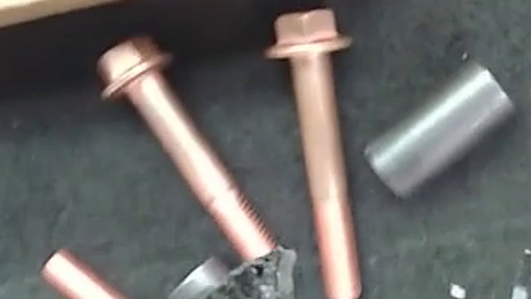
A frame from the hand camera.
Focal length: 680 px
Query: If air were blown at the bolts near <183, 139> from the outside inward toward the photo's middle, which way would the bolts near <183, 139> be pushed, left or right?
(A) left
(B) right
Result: B
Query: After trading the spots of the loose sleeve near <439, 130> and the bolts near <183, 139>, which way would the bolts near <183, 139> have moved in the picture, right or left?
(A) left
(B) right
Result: B
